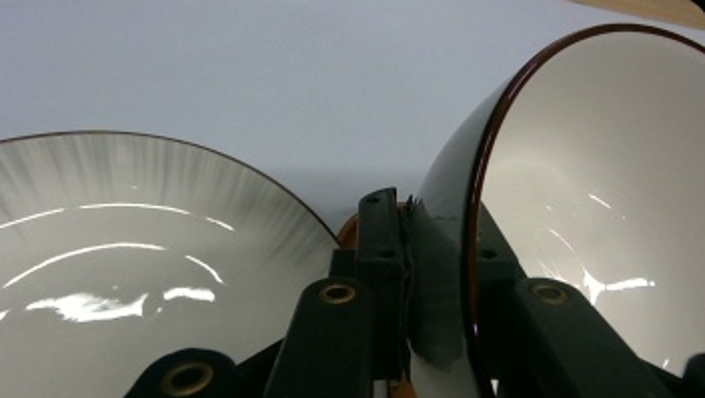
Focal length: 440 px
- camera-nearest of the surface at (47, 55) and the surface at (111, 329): the surface at (111, 329)
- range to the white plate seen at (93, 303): 16 centimetres
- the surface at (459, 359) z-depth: 7 centimetres
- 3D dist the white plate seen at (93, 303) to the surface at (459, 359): 14 centimetres
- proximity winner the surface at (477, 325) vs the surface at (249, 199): the surface at (477, 325)
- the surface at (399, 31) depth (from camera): 30 centimetres
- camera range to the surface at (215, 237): 18 centimetres
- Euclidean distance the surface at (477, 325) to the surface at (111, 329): 14 centimetres
